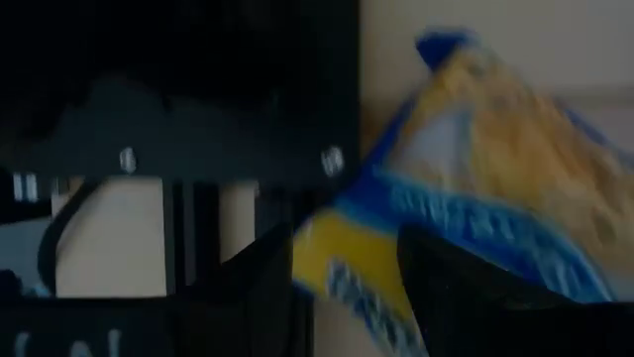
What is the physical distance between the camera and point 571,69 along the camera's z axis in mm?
127

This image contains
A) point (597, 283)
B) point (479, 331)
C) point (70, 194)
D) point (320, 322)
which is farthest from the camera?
point (70, 194)

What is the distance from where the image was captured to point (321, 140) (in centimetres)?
13.8

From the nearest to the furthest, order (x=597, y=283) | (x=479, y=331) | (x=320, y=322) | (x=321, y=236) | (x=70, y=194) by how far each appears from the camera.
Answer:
(x=479, y=331)
(x=597, y=283)
(x=321, y=236)
(x=320, y=322)
(x=70, y=194)

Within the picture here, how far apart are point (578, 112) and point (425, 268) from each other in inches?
3.98

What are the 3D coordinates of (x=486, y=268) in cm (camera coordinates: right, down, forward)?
(3.8, 1.9, 7.1)

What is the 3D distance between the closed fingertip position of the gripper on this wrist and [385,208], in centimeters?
1.9

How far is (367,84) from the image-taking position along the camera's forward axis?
0.497 ft

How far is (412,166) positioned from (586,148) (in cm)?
5.4

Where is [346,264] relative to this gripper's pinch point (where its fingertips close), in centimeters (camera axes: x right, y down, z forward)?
(0.0, 1.3, 1.5)

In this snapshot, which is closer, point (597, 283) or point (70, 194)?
point (597, 283)

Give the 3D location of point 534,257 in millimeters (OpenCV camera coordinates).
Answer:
(68, 24, 100)

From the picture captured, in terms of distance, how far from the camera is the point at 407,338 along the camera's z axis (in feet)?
0.379

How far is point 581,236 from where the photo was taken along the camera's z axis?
0.097m

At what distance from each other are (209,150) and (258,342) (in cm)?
10.0

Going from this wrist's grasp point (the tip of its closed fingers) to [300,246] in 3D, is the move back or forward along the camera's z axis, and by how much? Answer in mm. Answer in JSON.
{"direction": "forward", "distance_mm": 26}

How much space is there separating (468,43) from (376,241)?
0.082 metres

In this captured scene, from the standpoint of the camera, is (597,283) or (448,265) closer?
(448,265)

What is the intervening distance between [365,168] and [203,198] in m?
0.098

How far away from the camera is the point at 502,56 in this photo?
133 mm

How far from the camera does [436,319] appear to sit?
0.079 metres

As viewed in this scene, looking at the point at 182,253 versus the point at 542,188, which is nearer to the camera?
the point at 542,188

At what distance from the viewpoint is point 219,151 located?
14.6cm

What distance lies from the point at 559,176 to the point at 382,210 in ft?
0.184

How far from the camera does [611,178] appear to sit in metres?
0.099

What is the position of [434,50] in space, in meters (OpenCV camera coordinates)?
(0.047, -0.053, 0.129)

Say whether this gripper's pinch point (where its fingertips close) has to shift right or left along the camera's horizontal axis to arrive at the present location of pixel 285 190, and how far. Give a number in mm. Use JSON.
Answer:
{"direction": "left", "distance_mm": 26}
